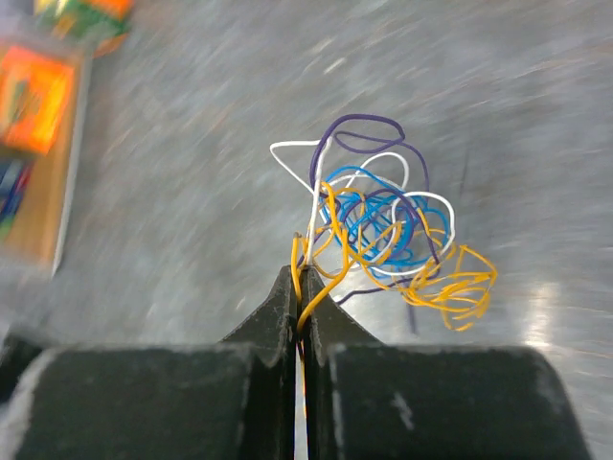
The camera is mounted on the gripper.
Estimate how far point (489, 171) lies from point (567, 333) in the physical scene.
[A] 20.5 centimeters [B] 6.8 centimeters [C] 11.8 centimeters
C
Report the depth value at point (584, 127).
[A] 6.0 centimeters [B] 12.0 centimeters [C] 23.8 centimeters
C
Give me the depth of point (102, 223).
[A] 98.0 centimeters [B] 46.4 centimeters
B
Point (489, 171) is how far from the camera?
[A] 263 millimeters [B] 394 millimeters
A
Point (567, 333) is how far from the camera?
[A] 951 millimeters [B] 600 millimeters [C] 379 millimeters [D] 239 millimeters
D
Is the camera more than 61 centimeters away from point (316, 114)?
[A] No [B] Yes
A
